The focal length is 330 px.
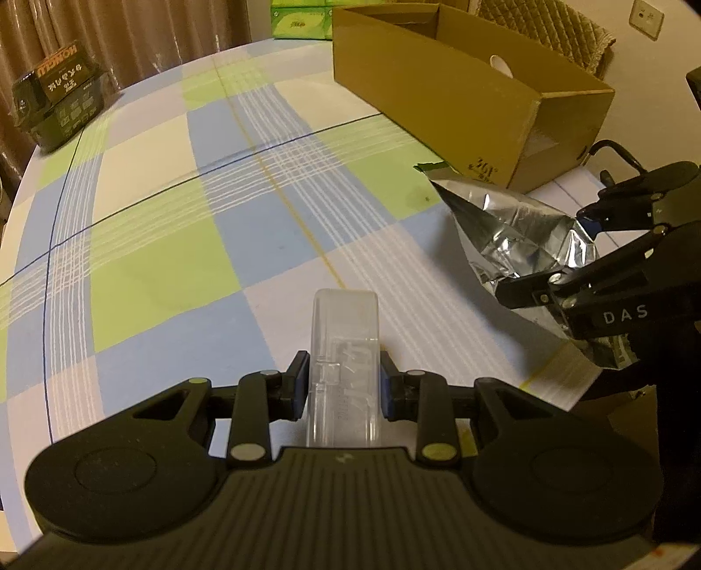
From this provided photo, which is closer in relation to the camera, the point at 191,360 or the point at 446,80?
the point at 191,360

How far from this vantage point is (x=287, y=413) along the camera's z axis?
0.332 ft

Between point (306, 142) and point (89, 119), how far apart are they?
1.578 ft

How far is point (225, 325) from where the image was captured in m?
0.229

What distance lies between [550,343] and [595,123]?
0.283 metres

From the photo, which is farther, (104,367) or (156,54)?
(156,54)

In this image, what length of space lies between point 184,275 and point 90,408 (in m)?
0.142

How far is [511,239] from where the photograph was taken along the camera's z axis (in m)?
0.165

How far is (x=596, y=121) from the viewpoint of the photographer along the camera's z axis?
271 mm

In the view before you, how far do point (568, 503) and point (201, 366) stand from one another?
0.225 m

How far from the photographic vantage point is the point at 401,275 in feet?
0.832

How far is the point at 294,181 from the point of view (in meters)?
0.315

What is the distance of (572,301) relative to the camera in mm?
118

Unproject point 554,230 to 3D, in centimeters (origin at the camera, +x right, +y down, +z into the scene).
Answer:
(12.1, -2.8, 15.9)

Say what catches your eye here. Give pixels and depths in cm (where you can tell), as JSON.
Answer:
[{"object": "open cardboard box", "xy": [460, 91], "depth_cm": 25.5}, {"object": "pouch", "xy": [517, 236], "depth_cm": 16.4}, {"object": "clear plastic box", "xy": [344, 346]}, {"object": "dark green carton", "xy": [57, 109]}]

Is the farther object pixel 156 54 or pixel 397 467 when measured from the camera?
pixel 156 54

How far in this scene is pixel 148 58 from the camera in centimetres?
100.7

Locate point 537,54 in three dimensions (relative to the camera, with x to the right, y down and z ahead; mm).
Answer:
(265, -310, 310)
